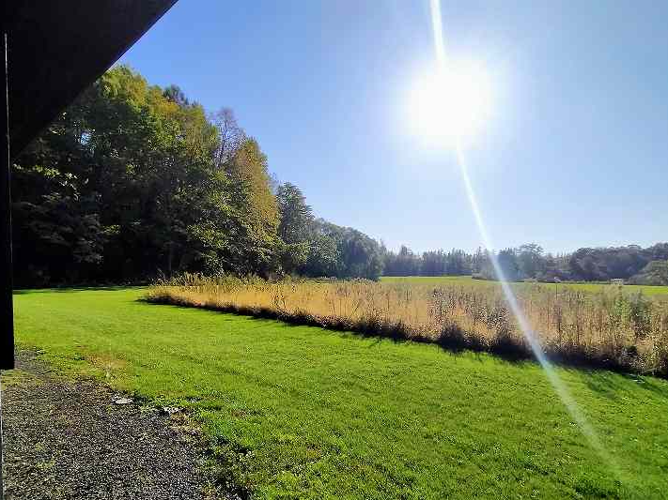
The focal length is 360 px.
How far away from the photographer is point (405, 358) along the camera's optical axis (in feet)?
18.4

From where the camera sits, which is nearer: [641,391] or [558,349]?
[641,391]

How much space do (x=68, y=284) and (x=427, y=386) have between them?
72.8 ft

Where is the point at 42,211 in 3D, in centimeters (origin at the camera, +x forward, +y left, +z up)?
(1946, 1607, 211)

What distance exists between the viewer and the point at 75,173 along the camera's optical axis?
71.1 ft

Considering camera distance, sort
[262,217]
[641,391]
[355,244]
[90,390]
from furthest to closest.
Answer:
1. [355,244]
2. [262,217]
3. [641,391]
4. [90,390]

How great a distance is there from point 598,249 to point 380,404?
697 inches

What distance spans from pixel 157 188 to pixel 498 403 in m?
24.8

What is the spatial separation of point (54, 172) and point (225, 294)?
18.3ft

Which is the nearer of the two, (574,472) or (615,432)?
(574,472)

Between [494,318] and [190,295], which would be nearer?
[494,318]

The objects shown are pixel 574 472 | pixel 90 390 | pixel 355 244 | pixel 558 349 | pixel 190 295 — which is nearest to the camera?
pixel 574 472

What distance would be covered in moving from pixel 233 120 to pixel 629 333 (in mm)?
27684

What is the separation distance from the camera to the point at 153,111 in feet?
80.1

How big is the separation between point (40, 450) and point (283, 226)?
27939mm

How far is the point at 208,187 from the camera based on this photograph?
24.6 metres

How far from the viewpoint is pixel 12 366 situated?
94 cm

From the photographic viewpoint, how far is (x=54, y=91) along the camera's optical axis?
1.80 meters

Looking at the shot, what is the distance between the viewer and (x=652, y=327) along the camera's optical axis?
20.2 feet

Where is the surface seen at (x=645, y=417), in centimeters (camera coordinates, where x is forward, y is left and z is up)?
(383, -318, -172)

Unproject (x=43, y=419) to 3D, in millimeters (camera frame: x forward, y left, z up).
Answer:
(3213, 2644, -1549)

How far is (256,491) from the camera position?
2289 mm

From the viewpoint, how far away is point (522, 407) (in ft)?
12.7
